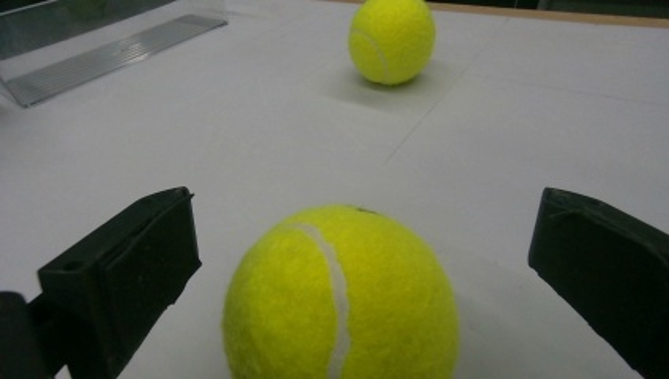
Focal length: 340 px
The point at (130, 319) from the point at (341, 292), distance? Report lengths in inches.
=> approximately 1.7 inches
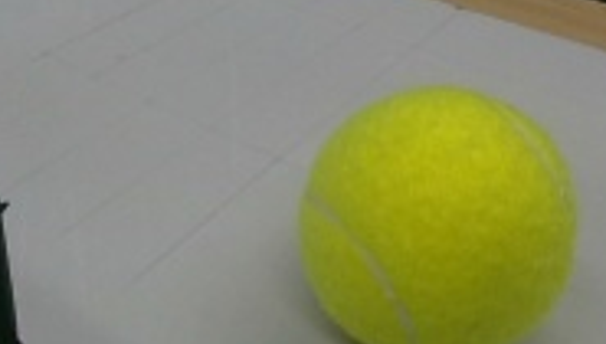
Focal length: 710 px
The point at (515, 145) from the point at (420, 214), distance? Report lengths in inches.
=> approximately 1.0 inches
